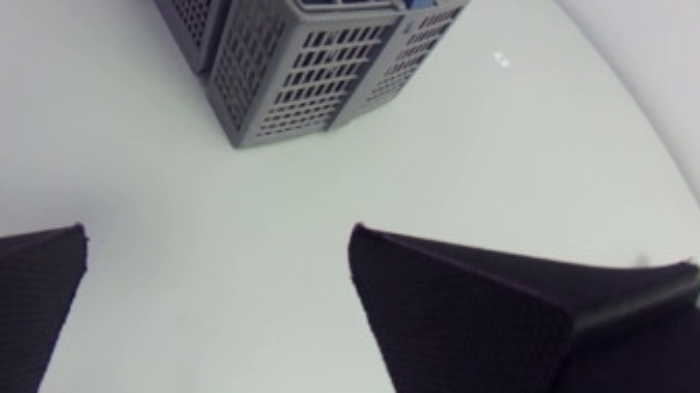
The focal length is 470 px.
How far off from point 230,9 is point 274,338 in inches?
7.00

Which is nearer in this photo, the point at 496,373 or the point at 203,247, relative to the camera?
the point at 496,373

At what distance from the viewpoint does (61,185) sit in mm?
223

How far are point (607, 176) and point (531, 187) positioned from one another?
146 mm

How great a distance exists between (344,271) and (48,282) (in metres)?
0.21

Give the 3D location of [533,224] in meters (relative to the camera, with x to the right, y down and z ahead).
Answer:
(0.153, 0.027, 0.371)

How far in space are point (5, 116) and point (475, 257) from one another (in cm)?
27.0

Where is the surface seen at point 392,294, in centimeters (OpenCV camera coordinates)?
(0.9, 2.0, 9.3)

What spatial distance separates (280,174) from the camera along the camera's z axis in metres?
0.29

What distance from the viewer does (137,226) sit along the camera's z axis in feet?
0.77

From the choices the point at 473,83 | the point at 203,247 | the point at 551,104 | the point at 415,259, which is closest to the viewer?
the point at 415,259

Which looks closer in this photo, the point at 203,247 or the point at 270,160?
the point at 203,247

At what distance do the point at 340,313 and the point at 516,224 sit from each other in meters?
0.17

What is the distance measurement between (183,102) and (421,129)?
0.18 meters

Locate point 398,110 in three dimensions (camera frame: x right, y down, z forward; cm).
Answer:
(3.9, -6.5, 36.2)

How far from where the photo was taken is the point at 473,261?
0.240ft

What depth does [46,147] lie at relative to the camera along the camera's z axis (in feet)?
0.74

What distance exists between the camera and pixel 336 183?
0.30 metres

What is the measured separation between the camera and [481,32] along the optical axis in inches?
18.77

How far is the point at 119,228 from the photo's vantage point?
0.23m

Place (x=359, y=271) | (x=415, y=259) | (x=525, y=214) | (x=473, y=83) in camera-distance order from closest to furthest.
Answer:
(x=415, y=259) < (x=359, y=271) < (x=525, y=214) < (x=473, y=83)

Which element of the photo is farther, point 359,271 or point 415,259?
point 359,271

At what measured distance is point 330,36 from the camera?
0.22 m
